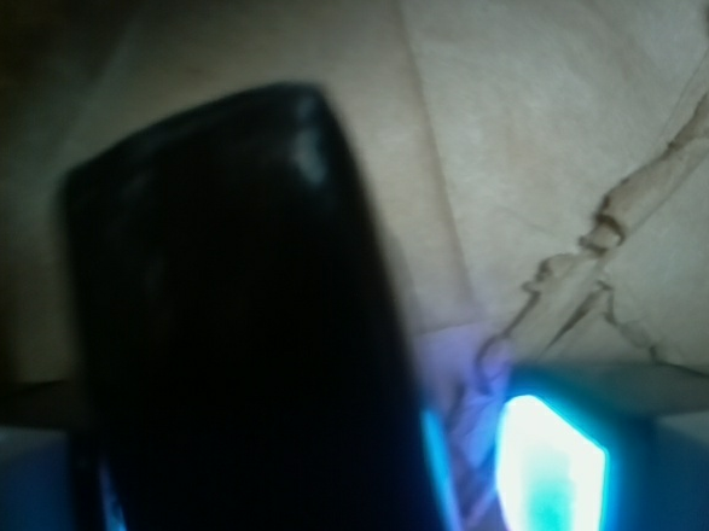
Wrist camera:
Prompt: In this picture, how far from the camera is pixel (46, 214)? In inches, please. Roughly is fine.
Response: 3 in

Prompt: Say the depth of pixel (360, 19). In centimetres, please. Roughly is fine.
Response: 8 cm

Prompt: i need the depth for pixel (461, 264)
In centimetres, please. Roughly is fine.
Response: 8 cm

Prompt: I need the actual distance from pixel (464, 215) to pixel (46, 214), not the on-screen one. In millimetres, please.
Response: 86 mm

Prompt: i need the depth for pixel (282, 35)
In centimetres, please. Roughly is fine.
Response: 8 cm

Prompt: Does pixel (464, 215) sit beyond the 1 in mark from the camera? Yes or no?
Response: yes

